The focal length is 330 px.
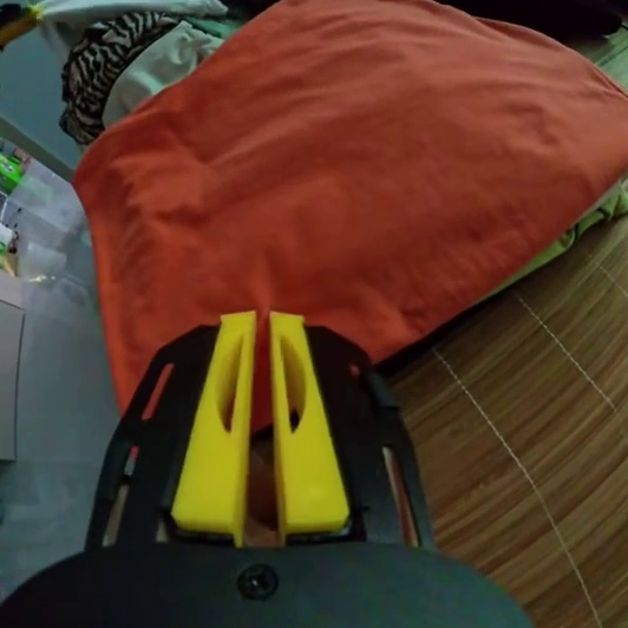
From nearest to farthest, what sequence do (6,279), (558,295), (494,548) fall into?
(494,548), (558,295), (6,279)

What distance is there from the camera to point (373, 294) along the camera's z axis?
8.94 inches

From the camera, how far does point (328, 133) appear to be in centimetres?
25.4

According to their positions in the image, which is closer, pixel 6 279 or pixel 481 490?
pixel 481 490

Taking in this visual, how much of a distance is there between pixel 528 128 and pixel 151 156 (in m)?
0.37

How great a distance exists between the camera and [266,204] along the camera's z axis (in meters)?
0.26

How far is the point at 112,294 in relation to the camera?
0.30 metres

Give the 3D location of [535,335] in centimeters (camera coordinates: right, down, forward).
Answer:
(18.8, 1.6, 24.8)

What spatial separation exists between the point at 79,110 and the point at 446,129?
2.087 ft

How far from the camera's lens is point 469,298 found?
217 millimetres

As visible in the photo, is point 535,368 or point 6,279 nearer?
point 535,368

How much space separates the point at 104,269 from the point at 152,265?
0.09m

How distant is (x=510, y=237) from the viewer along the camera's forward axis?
0.671 feet

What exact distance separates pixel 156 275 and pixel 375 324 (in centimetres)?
20.1

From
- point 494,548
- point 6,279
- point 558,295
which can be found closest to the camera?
point 494,548

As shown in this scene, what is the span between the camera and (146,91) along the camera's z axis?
0.43 metres

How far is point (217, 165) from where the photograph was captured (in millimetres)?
294

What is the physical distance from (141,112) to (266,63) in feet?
0.56

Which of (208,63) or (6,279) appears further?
(6,279)

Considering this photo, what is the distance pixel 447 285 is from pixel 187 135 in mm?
307

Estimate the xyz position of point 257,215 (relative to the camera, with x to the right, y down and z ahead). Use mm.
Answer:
(-45, -82, 262)

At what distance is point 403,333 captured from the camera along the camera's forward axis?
225 mm

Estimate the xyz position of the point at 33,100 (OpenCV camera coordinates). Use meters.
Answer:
(-1.407, -1.169, 1.106)
